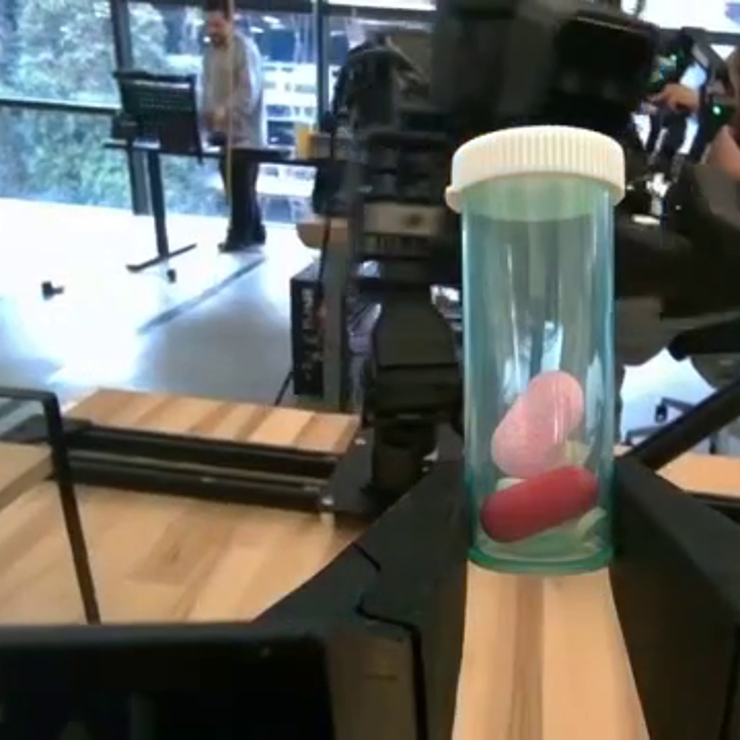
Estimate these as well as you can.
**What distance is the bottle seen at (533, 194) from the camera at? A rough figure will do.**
10 centimeters.

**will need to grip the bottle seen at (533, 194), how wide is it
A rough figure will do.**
2 centimeters.

